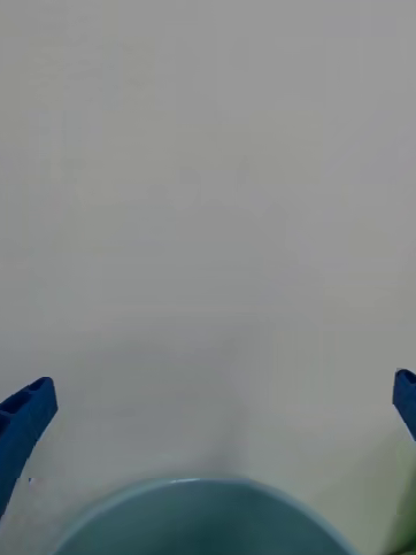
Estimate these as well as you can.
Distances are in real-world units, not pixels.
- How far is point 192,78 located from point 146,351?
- Best guess: 119 mm.
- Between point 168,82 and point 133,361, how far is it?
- It comes to 121 mm.
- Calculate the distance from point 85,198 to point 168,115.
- That's roughly 43 mm.
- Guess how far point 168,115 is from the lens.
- It's about 166 mm away.
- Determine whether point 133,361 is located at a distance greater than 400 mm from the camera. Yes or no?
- No.
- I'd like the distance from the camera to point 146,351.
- Its depth is about 210 mm.
